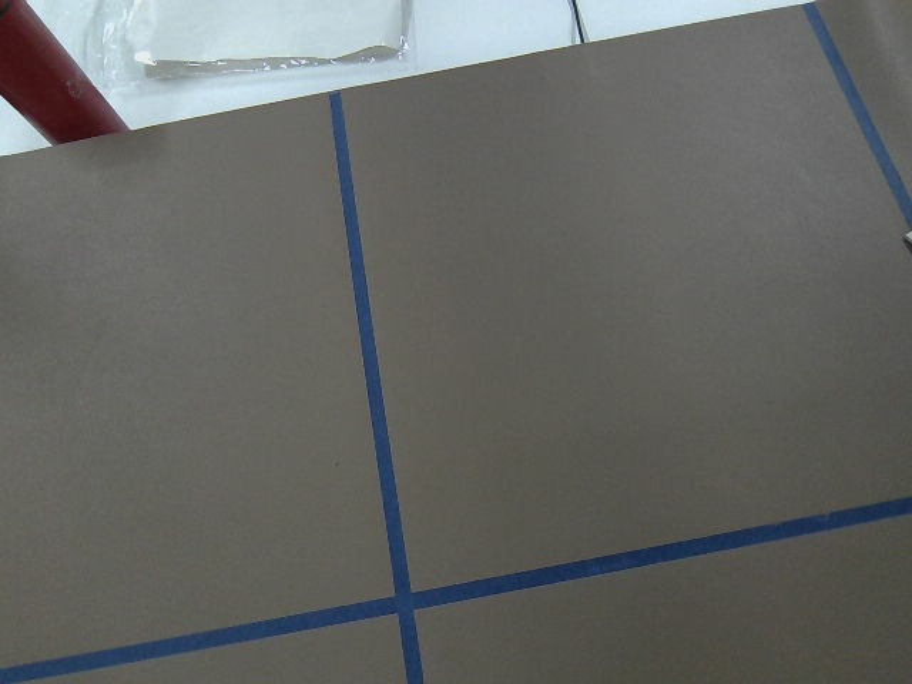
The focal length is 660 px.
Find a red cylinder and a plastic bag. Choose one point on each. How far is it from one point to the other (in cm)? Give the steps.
Red cylinder: pixel (50, 86), depth ≈ 53.8 cm
Plastic bag: pixel (272, 34), depth ≈ 70.0 cm
Difference in the image plane ≈ 18.0 cm
Depth difference = 70.0 − 53.8 = 16.2 cm
Distance = √(difference in the image plane² + depth difference²) = √(18.0² + 16.2²) = 24.2 cm
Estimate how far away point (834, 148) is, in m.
0.502
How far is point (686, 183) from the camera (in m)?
0.500
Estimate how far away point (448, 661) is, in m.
0.401
